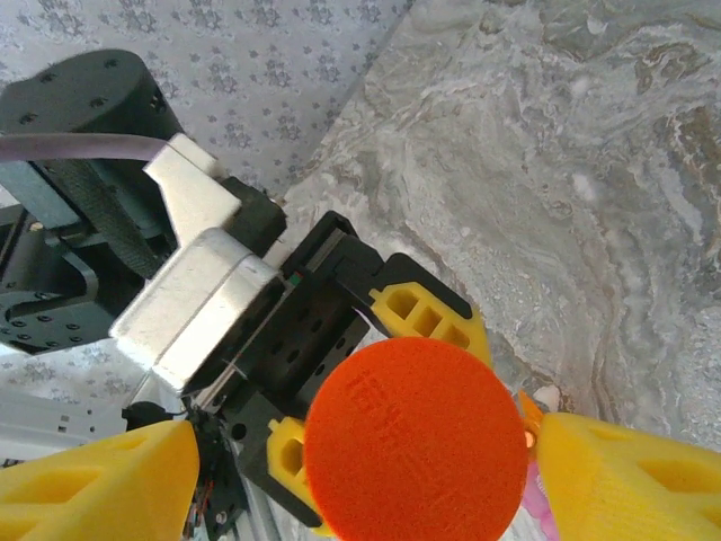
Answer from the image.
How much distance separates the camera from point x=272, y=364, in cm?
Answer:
That's 17.6 centimetres.
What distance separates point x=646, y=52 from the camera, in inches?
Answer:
I'd estimate 15.0 inches.
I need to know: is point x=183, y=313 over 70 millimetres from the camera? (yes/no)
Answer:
Yes.
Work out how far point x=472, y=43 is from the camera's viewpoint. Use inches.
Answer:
That's 21.4 inches.
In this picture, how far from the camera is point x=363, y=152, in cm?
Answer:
Somewhere near 61.9 centimetres.
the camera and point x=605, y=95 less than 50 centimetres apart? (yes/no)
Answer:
Yes.
